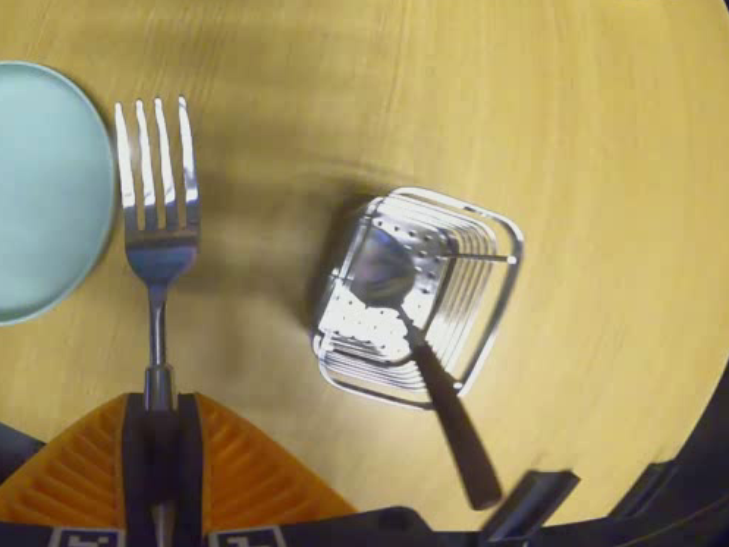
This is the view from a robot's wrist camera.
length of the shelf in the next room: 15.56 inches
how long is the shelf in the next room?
the shelf in the next room is 15.56 inches long.
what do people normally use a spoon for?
scooping and eating food
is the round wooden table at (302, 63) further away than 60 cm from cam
nope
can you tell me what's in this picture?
a gripper with orange ribbed fingers is holding a fork over a wooden table, next to a light blue plate and a metal wire basket with a dark-handled spoon in it.
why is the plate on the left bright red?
it's not red, the plate is a pale blue-green.
